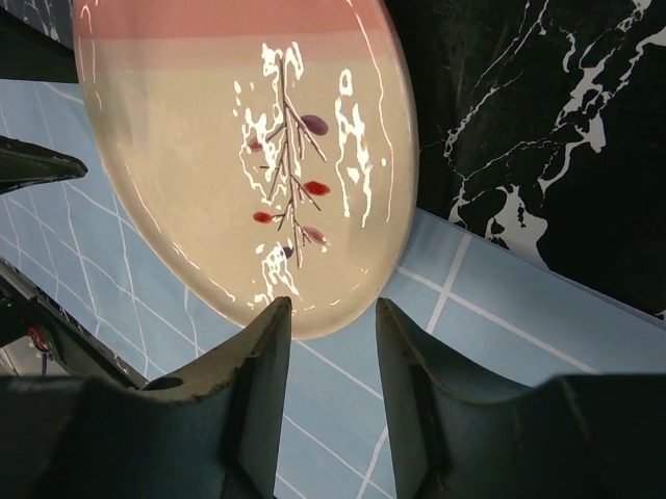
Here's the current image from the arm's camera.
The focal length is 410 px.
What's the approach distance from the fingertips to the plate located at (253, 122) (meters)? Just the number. 0.076
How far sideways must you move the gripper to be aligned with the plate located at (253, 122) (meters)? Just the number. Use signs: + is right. -0.034
